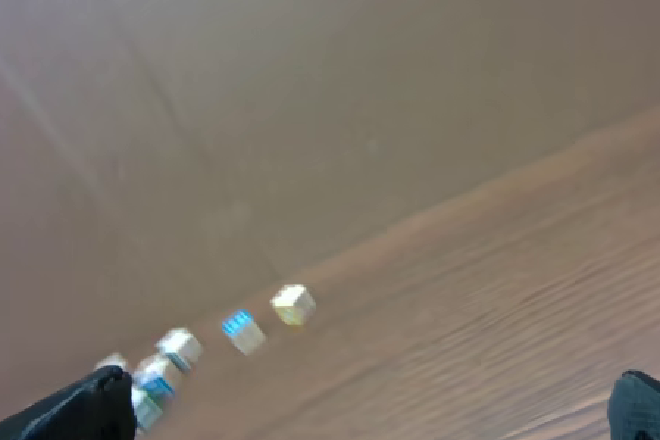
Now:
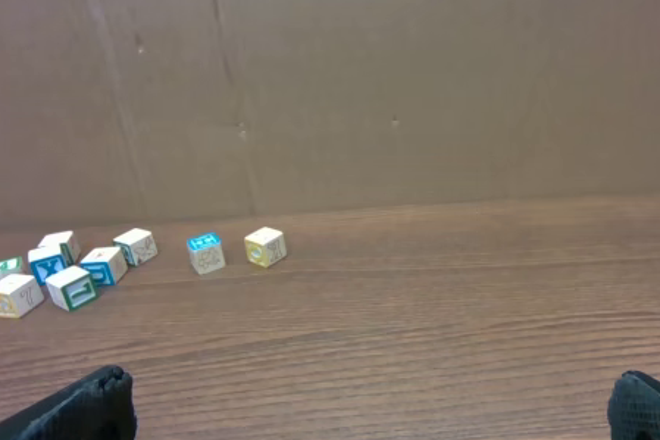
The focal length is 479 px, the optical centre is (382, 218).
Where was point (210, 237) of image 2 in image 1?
[242, 315]
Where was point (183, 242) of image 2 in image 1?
[219, 329]
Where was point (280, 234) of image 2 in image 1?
[303, 289]
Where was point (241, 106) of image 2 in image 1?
[228, 186]
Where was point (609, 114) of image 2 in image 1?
[568, 52]
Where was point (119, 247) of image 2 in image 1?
[168, 358]
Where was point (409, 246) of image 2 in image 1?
[426, 253]
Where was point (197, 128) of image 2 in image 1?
[198, 221]
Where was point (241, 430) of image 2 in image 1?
out of view
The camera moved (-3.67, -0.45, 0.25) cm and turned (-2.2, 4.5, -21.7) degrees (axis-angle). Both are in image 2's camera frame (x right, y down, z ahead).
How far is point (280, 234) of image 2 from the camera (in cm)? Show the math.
Match in image 1: (303, 289)
Lens distortion: small
Corrected for the turn = (303, 289) rotated by (2.2, -4.5, 21.7) degrees = (247, 230)
Disparity in x = 247 - 280 = -33 px
Pixels from centre = 247 - 382 = -135 px
Depth = (focal length · move right - pixels from centre · move ahead) / disparity = (479 · (-3.67) - (-135) · 0.25) / (-33) = (-1757.93 - (-33.75)) / (-33) = -1724.18 / (-33) = 52.2 cm
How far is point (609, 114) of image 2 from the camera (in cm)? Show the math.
Match in image 1: (568, 52)
Lens distortion: small
Corrected for the turn = (568, 52) rotated by (2.2, -4.5, 21.7) degrees = (578, 110)
Disparity in x = 578 - 609 = -31 px
Pixels from centre = 578 - 382 = 196 px
Depth = (focal length · move right - pixels from centre · move ahead) / disparity = (479 · (-3.67) - 196 · 0.25) / (-31) = (-1757.93 - 49) / (-31) = -1806.93 / (-31) = 58.3 cm
